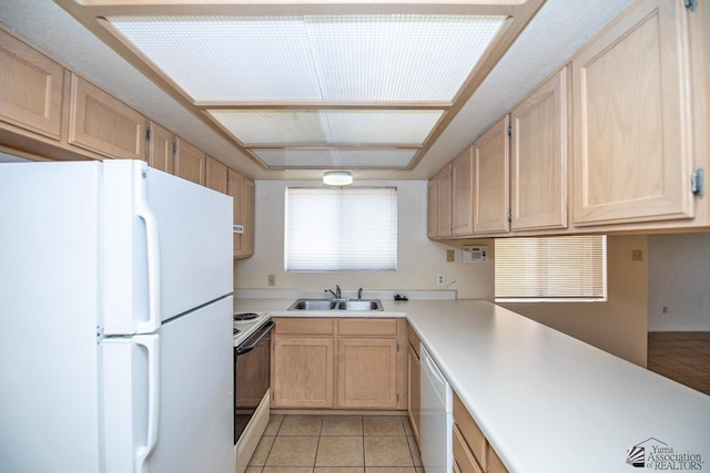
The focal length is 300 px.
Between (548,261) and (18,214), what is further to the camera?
(548,261)

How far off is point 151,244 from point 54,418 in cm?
58

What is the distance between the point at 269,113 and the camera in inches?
58.6

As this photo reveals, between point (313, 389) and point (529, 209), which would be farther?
point (313, 389)

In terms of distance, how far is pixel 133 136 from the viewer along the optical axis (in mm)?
1412

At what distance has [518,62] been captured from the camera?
1080mm

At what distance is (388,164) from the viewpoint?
2465mm

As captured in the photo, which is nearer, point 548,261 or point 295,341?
point 295,341

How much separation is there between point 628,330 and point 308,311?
359cm

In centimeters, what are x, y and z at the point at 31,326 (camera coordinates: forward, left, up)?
(88, 96, -27)

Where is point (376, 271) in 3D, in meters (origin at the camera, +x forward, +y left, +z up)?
(3.16, -0.23, -0.38)

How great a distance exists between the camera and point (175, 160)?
1743mm

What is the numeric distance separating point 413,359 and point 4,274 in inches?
86.7

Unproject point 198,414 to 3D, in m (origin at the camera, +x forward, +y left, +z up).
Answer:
(1.23, 0.65, -0.74)

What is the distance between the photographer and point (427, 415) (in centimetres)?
173

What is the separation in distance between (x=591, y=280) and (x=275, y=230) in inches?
145

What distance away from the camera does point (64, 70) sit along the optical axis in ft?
3.51

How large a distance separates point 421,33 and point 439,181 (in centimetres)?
184

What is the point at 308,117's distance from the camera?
60.5 inches

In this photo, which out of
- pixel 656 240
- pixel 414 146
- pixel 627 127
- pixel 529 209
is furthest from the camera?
pixel 656 240

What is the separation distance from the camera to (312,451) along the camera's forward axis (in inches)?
83.7

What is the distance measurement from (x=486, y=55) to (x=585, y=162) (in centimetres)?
48

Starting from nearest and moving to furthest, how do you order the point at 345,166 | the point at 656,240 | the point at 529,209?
1. the point at 529,209
2. the point at 345,166
3. the point at 656,240
